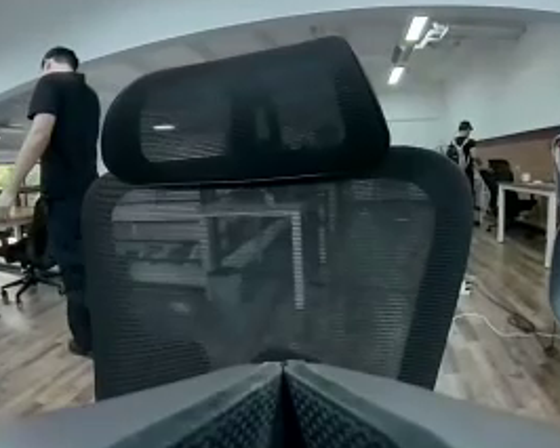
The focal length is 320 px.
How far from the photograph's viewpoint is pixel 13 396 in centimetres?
122.3

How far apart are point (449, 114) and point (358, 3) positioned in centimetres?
352.1

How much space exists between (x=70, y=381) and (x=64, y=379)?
0.050 meters

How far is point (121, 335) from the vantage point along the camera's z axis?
408 mm

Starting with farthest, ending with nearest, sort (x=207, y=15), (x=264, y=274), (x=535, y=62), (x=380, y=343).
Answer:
(x=535, y=62) > (x=207, y=15) > (x=264, y=274) > (x=380, y=343)

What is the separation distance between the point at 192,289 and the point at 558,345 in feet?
6.887

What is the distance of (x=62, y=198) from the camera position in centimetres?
141.4

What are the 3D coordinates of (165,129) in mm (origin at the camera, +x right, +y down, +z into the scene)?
(-142, -116, 371)

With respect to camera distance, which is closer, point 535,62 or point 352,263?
point 352,263

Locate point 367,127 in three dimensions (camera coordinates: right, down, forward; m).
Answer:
(0.082, -0.091, 0.284)

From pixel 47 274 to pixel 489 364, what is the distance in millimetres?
3620

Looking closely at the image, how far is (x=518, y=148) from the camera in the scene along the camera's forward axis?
150.37 inches

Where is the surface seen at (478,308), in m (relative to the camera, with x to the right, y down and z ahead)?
(1.444, 0.629, 2.070)

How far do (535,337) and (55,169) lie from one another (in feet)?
9.288

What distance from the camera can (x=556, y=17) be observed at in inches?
69.00

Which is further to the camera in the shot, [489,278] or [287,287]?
[489,278]

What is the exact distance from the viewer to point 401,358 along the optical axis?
307 millimetres

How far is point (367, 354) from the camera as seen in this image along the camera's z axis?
0.320 metres

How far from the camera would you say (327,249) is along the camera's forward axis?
0.340 m

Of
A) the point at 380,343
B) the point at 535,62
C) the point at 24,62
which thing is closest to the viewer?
the point at 380,343

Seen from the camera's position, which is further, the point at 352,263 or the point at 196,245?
the point at 196,245

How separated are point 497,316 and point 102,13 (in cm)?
422.1

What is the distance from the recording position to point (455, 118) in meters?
4.711
